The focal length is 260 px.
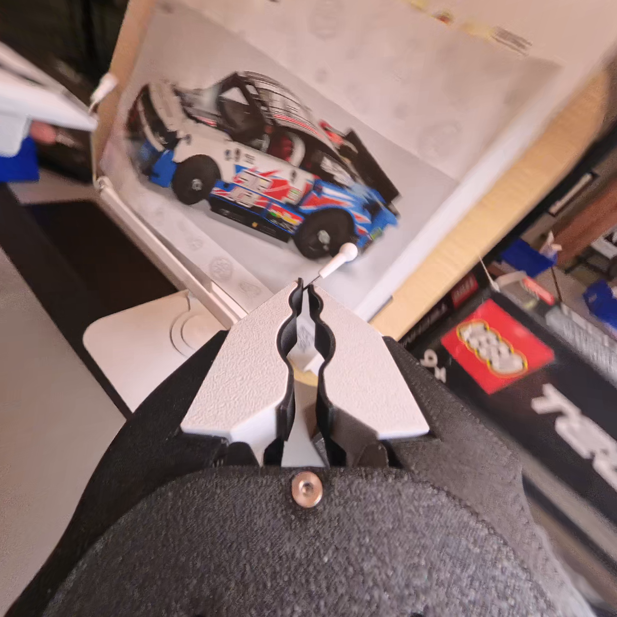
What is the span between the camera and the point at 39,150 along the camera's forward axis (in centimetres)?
43.2

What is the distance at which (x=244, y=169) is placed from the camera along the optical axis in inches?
6.57

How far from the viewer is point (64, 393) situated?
9.94 inches

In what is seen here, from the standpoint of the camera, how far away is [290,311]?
107 millimetres

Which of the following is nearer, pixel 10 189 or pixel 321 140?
pixel 321 140

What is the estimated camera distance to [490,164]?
0.121 meters

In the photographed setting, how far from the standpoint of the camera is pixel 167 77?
187 millimetres

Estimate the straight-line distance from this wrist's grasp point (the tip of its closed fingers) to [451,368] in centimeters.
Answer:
10.7

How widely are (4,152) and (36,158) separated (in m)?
0.342

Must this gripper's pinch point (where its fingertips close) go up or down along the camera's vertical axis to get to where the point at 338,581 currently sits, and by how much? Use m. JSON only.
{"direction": "down", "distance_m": 0.056}

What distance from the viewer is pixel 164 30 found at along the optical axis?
18.8cm

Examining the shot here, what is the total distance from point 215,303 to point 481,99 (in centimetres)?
18.4

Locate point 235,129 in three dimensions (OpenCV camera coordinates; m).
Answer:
(-0.047, -0.116, 0.167)

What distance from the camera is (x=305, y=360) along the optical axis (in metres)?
0.158

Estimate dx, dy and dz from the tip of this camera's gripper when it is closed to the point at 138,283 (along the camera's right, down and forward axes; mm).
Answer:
(-243, -22, 218)

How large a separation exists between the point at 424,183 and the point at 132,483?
0.513 ft

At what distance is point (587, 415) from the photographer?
0.123m

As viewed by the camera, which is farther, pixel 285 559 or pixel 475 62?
pixel 475 62

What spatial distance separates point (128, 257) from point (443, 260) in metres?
0.433

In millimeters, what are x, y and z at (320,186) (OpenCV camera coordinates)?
(7, -71, 150)

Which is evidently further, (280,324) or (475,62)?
(475,62)

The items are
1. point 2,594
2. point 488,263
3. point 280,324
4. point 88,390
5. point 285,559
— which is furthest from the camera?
point 488,263

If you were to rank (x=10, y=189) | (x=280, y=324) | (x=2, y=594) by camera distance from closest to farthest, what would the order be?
(x=280, y=324) → (x=2, y=594) → (x=10, y=189)

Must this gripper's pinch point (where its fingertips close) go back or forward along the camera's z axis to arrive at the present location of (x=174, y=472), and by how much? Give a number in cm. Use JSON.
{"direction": "back", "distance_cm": 9.7}

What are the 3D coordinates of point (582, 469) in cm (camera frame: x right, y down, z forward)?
(13.5, 7.9, 12.7)

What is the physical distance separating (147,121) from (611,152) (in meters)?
1.000

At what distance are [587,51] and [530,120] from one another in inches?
1.32
